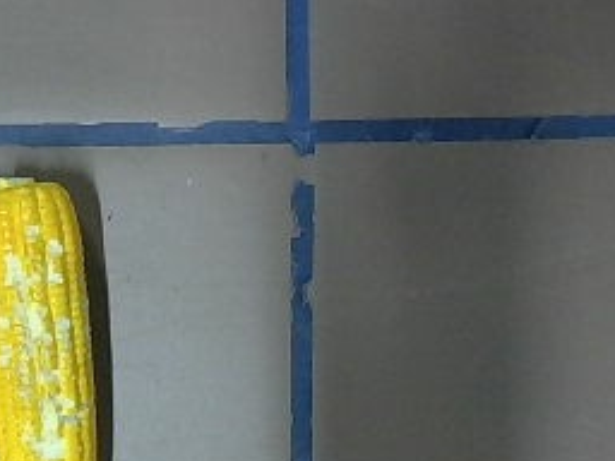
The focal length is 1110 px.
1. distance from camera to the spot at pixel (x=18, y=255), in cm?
44.5 cm
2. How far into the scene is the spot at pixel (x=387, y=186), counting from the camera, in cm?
49.7 cm
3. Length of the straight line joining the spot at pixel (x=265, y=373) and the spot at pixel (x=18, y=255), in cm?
12.6 cm
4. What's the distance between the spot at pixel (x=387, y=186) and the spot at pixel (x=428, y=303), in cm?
5.6 cm
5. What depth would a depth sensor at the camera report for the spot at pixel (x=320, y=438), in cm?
50.8 cm
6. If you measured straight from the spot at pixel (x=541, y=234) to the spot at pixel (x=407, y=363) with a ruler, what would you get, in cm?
8.2 cm
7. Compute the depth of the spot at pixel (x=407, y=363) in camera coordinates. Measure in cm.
50.6 cm
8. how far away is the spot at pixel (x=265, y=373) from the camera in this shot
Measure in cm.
50.2 cm
